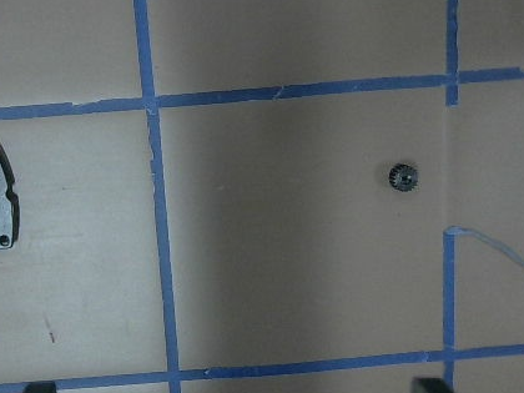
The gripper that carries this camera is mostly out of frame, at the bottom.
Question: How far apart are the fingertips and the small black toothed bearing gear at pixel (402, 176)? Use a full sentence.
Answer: The gap from the gripper tips to the small black toothed bearing gear at pixel (402, 176) is around 356 millimetres.

